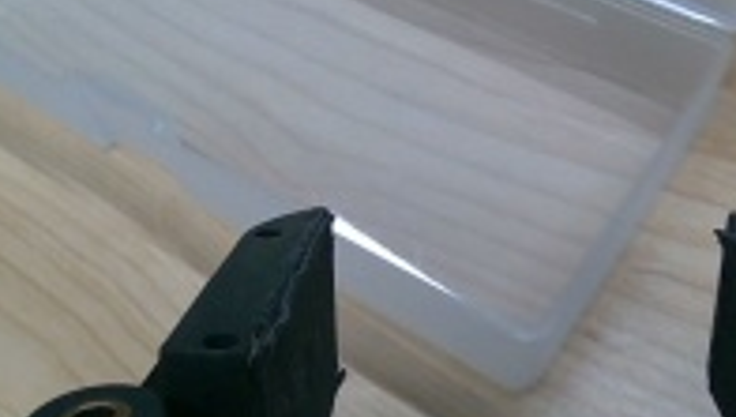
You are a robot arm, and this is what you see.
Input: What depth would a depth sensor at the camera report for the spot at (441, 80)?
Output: 16.6 centimeters
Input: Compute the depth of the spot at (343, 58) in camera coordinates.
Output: 17.3 centimeters
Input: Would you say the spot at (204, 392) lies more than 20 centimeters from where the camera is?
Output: no
